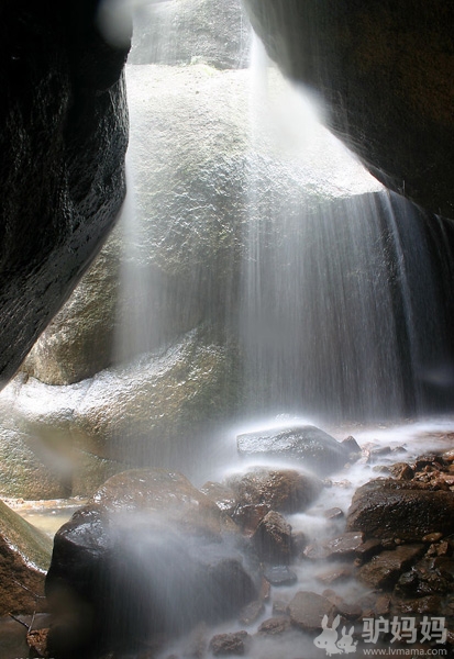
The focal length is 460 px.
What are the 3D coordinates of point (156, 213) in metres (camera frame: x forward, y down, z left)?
(7.82, -1.99, 1.21)

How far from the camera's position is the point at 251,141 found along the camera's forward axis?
8469 mm

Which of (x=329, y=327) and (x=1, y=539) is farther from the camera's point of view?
(x=329, y=327)

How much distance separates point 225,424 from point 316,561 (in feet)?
10.3

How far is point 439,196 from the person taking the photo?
4.76 m

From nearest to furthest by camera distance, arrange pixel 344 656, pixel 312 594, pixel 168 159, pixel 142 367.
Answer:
pixel 344 656 < pixel 312 594 < pixel 142 367 < pixel 168 159

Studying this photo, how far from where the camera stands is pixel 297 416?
7.45 m

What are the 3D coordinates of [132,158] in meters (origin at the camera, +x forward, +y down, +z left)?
(8.34, -3.13, 1.73)

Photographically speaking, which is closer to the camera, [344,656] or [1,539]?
[344,656]

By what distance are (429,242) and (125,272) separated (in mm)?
5566

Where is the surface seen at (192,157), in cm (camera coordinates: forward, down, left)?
(816, -308, 61)

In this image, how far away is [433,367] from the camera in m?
8.58

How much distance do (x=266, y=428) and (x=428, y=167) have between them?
13.7 feet

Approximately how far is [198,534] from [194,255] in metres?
4.84

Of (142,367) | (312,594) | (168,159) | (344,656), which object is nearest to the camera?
(344,656)

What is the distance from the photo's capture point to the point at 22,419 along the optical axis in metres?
6.84

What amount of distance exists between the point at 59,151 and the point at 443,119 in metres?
3.07

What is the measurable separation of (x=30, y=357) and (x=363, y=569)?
19.7 feet

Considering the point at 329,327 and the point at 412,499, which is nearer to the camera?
the point at 412,499

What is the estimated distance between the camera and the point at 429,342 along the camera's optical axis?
28.0ft

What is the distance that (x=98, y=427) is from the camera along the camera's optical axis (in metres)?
6.43

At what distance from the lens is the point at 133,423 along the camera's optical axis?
6.39 metres

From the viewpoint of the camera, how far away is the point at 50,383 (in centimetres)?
718
